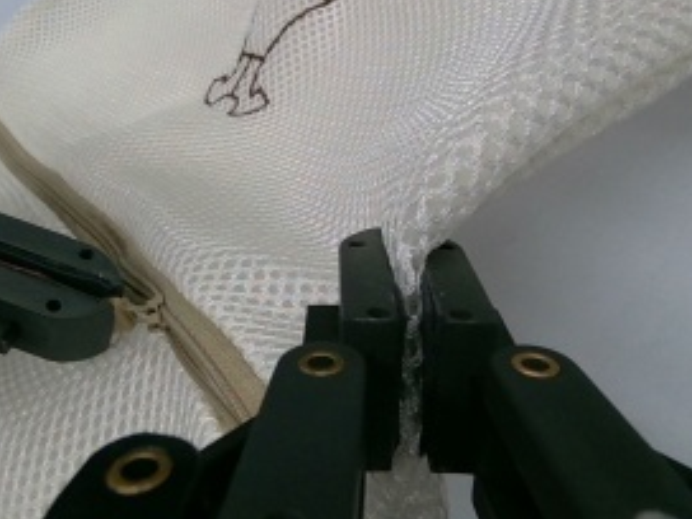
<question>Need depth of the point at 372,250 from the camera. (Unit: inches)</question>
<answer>4.0 in.</answer>
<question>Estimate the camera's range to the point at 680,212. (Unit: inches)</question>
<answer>6.3 in.</answer>
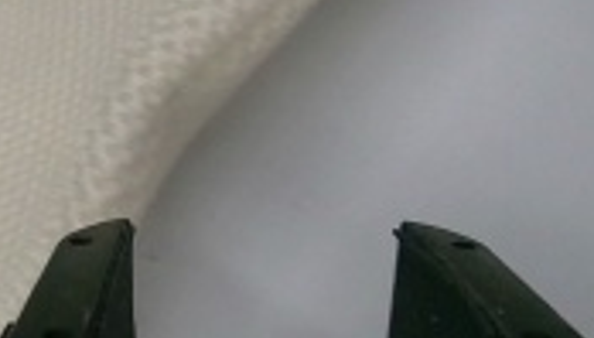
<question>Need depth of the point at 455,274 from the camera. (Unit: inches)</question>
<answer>3.5 in.</answer>
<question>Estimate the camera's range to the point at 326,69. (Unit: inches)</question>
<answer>7.0 in.</answer>
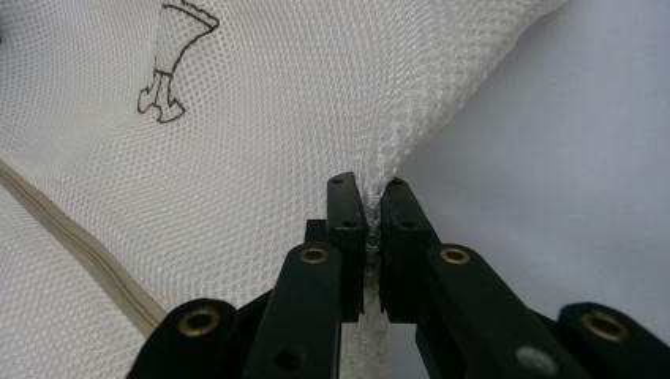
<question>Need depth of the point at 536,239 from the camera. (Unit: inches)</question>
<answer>5.1 in.</answer>
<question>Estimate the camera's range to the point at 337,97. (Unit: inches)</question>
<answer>6.4 in.</answer>
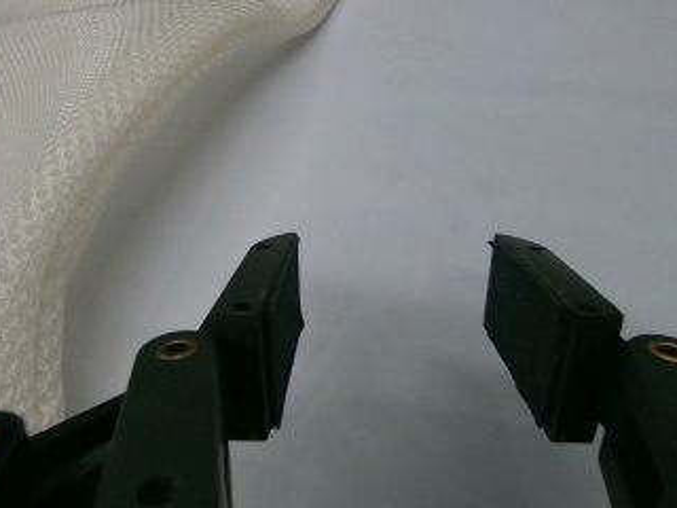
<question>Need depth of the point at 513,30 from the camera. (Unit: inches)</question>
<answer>8.5 in.</answer>
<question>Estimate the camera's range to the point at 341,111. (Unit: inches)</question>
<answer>7.7 in.</answer>
